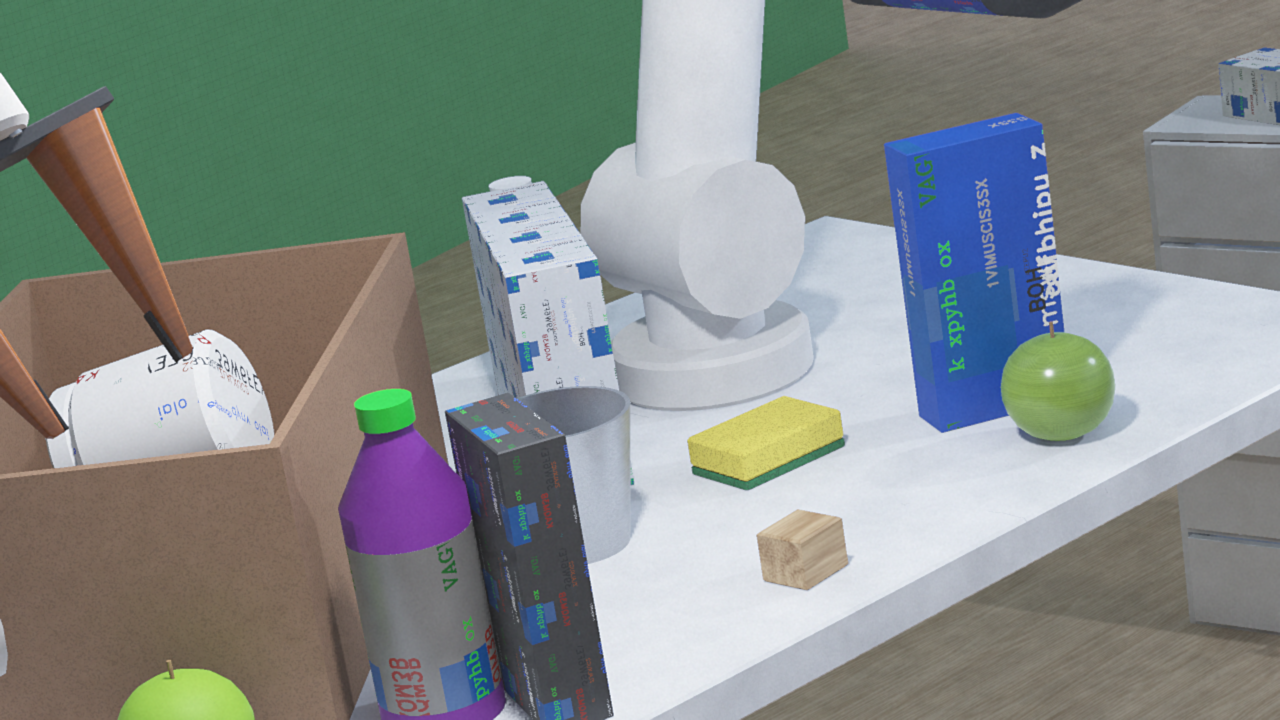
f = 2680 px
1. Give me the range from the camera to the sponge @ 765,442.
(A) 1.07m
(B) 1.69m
B
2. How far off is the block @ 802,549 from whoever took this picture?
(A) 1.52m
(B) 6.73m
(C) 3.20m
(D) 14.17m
A
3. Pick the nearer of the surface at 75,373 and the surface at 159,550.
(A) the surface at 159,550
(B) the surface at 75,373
A
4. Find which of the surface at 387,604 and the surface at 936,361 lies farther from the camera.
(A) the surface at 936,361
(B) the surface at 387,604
A
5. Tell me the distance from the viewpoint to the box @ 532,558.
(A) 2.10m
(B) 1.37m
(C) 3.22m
B
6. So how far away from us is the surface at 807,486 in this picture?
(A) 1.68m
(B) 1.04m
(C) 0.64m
A
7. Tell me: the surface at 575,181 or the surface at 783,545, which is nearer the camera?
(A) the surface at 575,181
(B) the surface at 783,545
B
